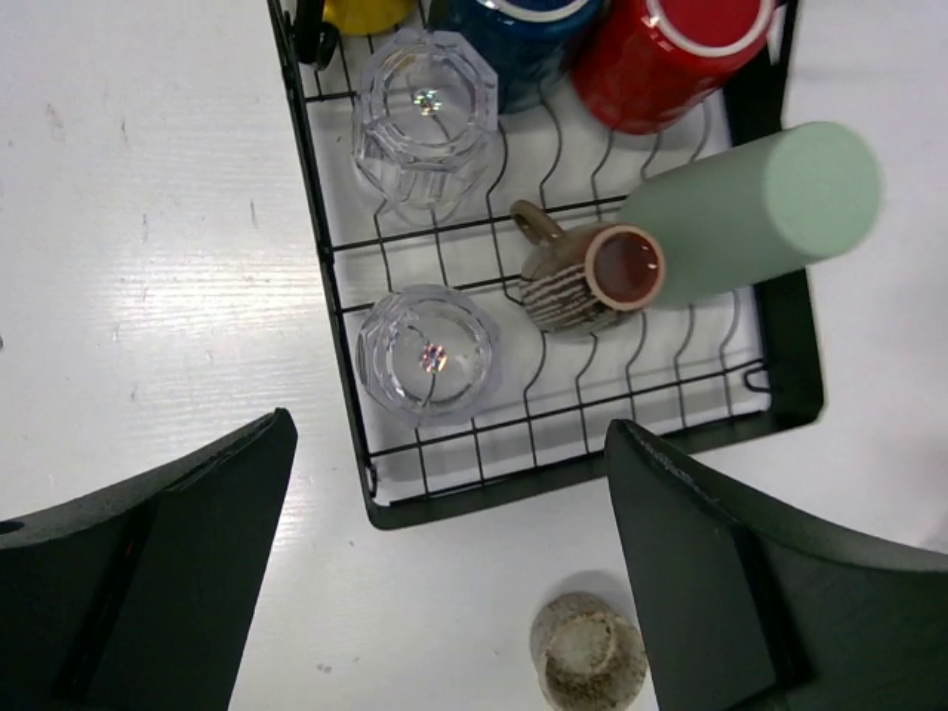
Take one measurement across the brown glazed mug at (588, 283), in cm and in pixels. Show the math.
Real span ≈ 5.7 cm
Opposite edges: (588, 225), (588, 332)
Span in the image = 332 − 225 = 107 px
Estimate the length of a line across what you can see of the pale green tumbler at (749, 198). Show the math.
Real span ≈ 6.5 cm
Opposite edges: (733, 150), (777, 276)
Span in the image = √((777 − 733)² + (276 − 150)²) = 133 px
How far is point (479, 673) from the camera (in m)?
0.392
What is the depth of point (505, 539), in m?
0.393
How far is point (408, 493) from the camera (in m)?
0.379
